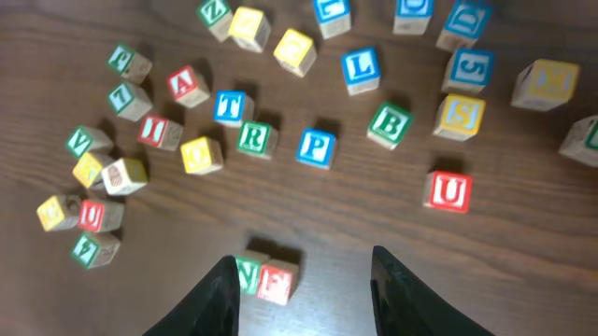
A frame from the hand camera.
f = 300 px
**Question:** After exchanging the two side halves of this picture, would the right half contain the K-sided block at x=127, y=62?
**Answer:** yes

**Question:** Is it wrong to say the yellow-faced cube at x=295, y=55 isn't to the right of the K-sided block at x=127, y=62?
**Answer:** yes

